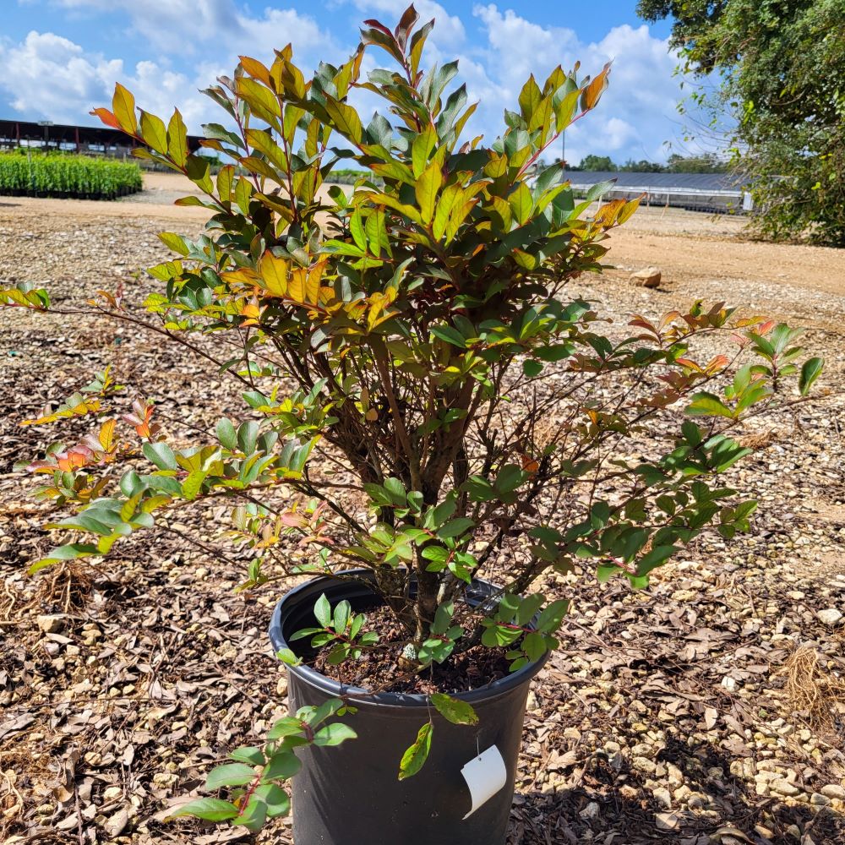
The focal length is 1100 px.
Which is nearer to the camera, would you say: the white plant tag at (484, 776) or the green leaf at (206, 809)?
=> the green leaf
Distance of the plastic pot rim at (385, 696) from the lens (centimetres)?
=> 133.8 centimetres
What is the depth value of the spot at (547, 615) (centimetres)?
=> 123.2 centimetres
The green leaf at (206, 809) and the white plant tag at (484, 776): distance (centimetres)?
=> 42.1 centimetres
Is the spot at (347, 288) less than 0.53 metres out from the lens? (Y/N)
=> N
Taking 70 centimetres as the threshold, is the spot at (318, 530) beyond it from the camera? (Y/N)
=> Y
